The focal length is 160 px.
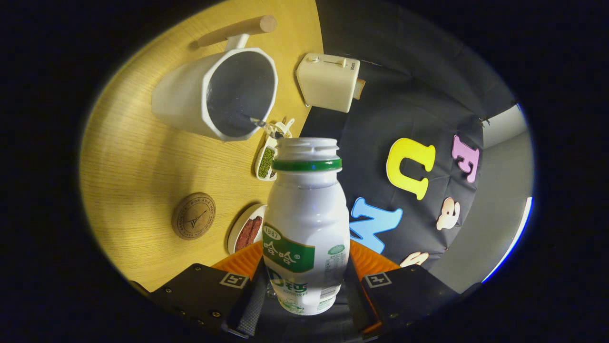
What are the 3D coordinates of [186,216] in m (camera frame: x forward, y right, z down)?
(0.213, -0.226, 0.083)

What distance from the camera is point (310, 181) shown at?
0.265ft

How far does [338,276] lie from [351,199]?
2.281 feet

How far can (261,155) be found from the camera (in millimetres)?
411

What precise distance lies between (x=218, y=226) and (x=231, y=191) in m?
0.12

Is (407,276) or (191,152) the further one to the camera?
(191,152)

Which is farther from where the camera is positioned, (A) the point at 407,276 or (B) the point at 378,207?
(B) the point at 378,207

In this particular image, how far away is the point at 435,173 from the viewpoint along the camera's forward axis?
2.417 feet

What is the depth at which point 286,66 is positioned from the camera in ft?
1.09

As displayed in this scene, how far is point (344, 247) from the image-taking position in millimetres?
88

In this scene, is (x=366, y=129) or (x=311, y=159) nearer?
(x=311, y=159)

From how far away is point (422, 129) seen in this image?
0.75 m

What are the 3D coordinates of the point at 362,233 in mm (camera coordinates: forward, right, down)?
(743, 283, 335)

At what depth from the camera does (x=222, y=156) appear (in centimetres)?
28.0

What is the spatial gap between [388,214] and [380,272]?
0.79m

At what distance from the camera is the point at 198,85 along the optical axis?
0.06m

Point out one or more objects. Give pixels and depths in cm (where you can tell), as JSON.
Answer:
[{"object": "small white dish", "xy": [235, 233], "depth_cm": 38.9}, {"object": "cream toaster", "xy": [328, 81], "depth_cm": 37.8}, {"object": "round brown coaster", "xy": [193, 216], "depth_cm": 23.5}, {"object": "white cup", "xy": [223, 95]}, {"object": "table", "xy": [138, 157]}, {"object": "bottle", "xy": [307, 224], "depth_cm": 7.7}]

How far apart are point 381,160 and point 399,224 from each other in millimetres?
420
